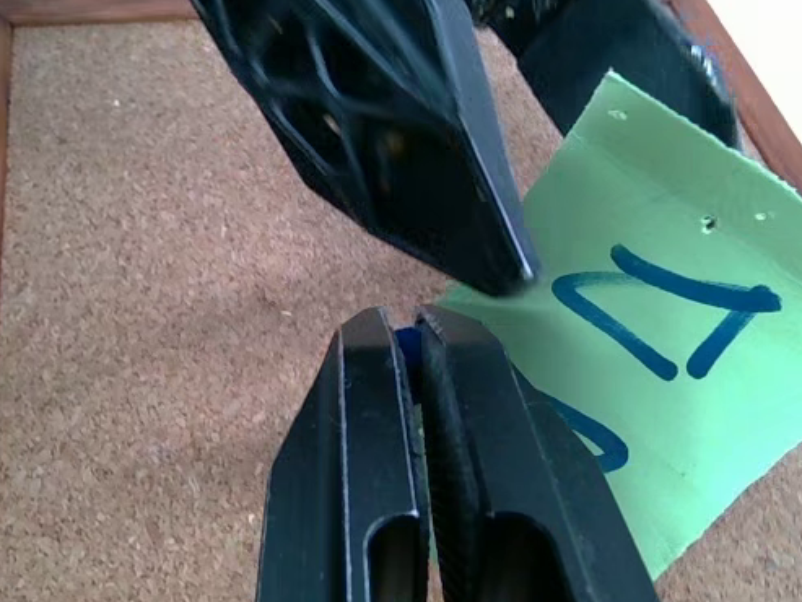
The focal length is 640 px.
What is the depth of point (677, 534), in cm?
9.7
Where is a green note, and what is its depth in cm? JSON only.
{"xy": [690, 322], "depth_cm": 9.6}
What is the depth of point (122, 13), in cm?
22.8
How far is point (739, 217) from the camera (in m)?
0.090
